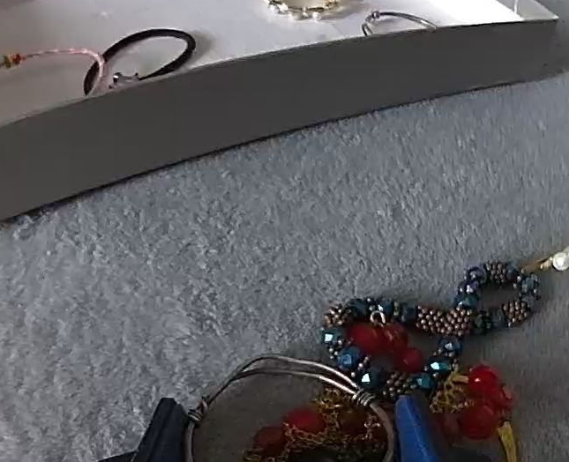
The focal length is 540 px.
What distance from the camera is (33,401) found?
0.122m

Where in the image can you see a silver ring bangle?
(395,22)

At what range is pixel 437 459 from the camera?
8.9 cm

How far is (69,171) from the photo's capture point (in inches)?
6.27

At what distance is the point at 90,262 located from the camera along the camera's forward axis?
15.4cm

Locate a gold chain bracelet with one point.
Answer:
(307, 2)

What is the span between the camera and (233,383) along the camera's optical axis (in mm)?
132

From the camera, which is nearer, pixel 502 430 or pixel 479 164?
pixel 502 430

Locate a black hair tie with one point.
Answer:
(153, 47)

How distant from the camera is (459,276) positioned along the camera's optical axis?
16.0 cm

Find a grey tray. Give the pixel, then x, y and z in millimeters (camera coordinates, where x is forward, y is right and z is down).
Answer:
(205,117), at (173, -25, -37)

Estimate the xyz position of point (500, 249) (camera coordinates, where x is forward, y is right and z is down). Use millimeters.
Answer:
(169, 71, 5)

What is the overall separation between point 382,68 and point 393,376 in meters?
0.118

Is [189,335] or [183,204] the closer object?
[189,335]

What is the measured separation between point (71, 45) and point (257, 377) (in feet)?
0.630

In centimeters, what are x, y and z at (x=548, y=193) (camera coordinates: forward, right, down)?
(19.2, 10.1, -1.6)

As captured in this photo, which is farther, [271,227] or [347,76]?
[347,76]

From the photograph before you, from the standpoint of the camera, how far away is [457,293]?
0.511 ft

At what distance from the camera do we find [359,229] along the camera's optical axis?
0.170 meters

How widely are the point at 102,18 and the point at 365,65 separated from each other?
0.494ft

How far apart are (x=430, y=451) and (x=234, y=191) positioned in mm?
110
